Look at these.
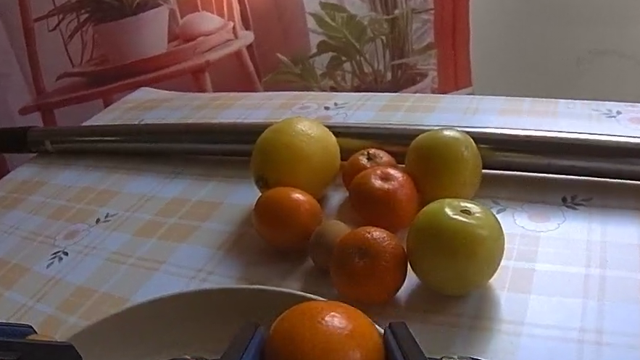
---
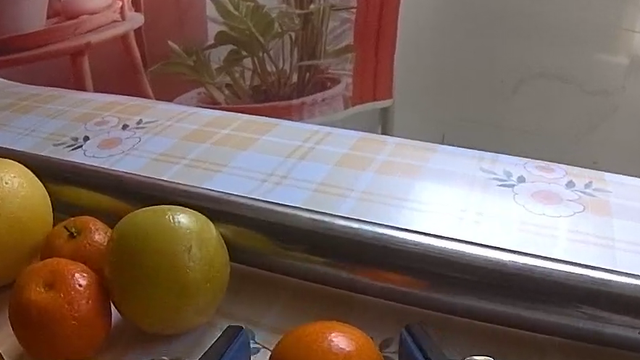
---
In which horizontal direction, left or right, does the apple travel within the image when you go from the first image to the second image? left
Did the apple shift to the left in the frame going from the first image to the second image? yes
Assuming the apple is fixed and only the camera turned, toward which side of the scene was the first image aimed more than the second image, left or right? left
